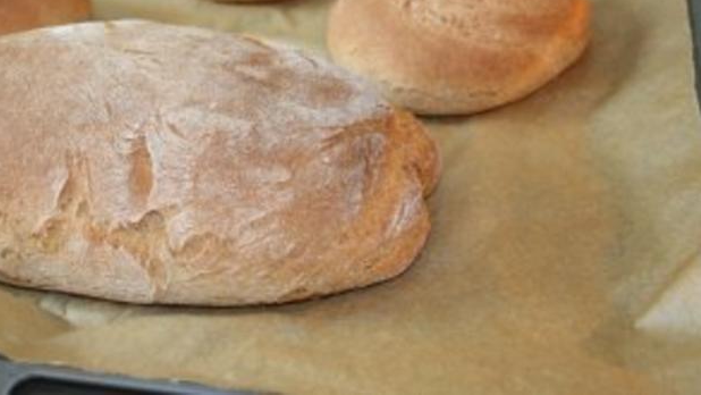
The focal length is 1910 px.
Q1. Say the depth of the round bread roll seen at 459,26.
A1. Roughly 0.844 m.

